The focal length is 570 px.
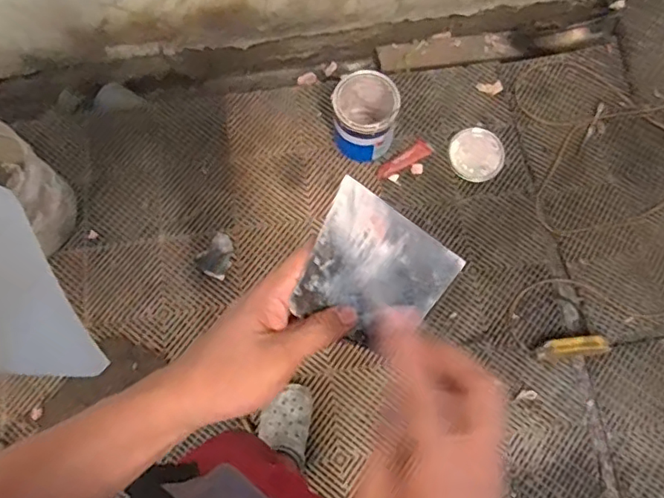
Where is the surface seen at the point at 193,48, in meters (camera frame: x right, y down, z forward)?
(-0.408, -0.593, 1.670)

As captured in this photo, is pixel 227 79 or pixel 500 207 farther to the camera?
pixel 227 79

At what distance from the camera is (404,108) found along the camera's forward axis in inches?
63.56

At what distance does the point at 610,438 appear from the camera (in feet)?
4.589

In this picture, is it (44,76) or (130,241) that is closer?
(130,241)

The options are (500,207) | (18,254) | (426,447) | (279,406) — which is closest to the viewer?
(426,447)

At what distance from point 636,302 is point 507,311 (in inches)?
13.44

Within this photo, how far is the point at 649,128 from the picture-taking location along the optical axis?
5.067 feet

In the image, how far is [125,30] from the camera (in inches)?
61.55

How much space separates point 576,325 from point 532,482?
0.393 m

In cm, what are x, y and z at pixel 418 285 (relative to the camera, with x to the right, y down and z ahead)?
(6.8, 2.8, 44.7)

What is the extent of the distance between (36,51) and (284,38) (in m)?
0.690

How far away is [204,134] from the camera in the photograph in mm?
1583

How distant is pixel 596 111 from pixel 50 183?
1449 millimetres

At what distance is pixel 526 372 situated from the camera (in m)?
1.411

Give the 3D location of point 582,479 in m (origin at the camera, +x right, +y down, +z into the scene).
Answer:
(0.598, 0.547, 1.381)

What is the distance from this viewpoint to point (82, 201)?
1.544 m

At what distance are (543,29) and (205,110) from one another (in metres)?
1.076

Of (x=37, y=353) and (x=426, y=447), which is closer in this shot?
(x=426, y=447)

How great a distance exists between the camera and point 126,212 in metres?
1.541

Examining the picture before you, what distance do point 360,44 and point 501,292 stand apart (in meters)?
0.877

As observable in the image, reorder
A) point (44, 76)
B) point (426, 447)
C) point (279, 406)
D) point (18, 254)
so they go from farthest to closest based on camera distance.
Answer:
point (44, 76) → point (279, 406) → point (18, 254) → point (426, 447)

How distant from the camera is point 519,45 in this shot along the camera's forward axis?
1.774 m
